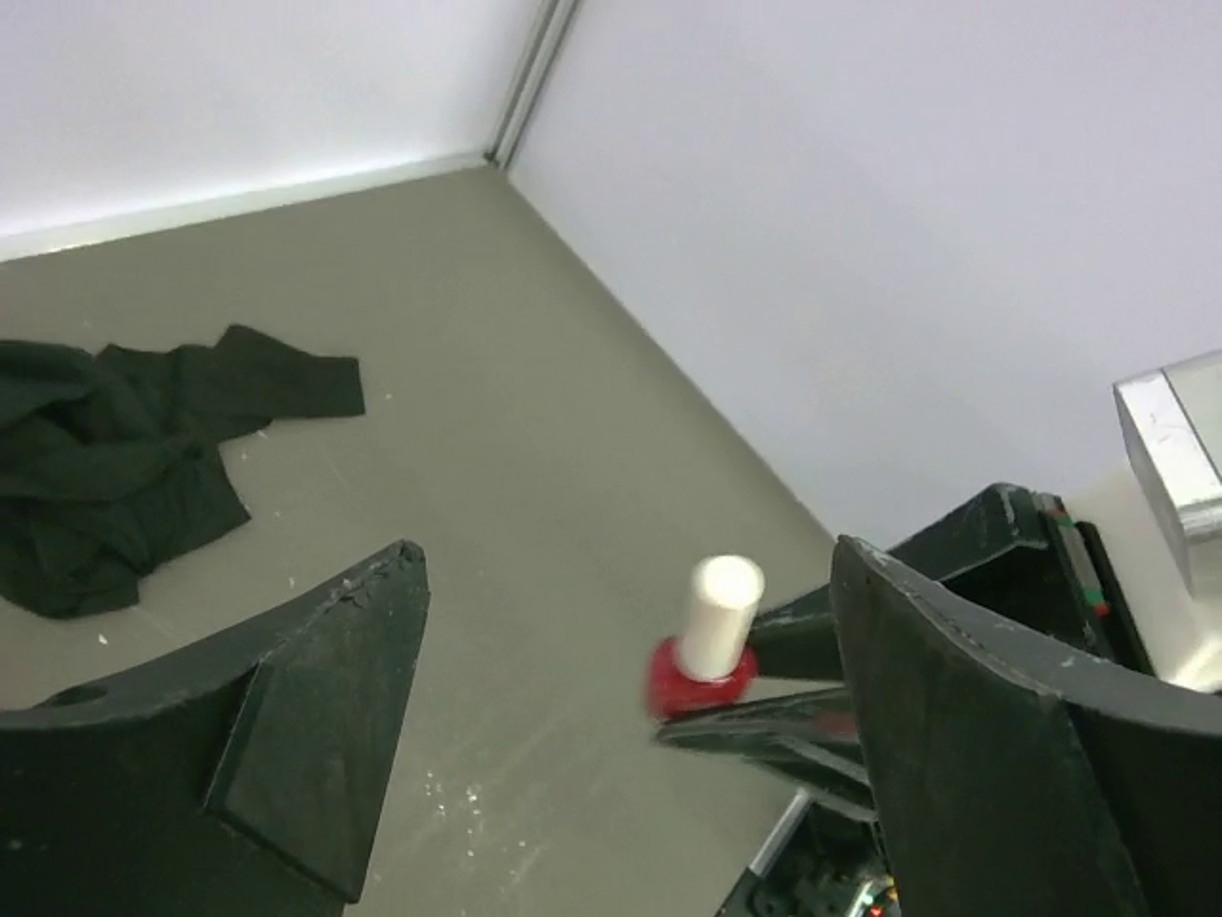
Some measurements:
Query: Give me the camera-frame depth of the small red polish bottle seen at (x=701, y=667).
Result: 20.4 cm
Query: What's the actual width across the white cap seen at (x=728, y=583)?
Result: 1.5 cm
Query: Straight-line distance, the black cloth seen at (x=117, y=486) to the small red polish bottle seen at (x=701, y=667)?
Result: 40.7 cm
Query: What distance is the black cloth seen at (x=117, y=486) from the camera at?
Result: 44.5 cm
